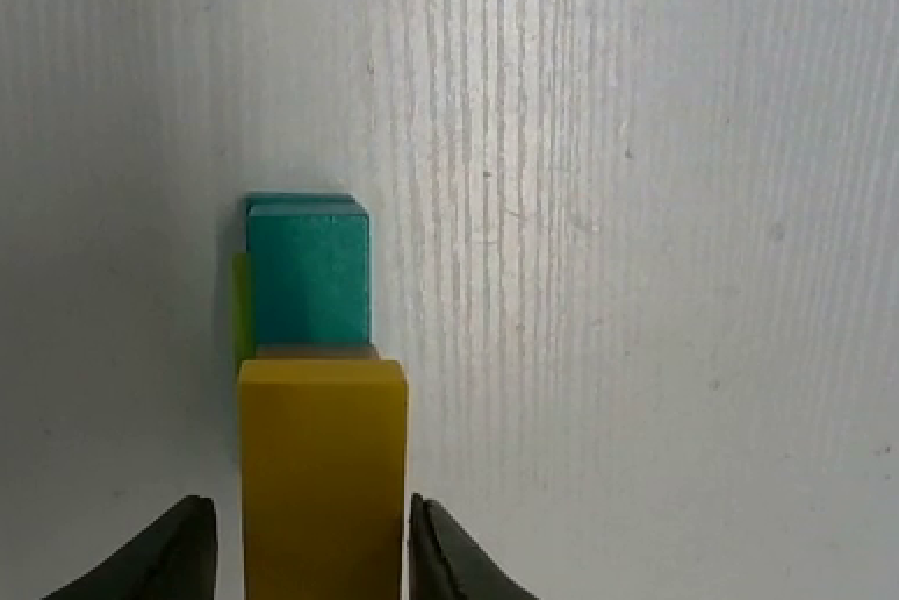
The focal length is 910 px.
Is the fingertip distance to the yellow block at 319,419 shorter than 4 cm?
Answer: Yes.
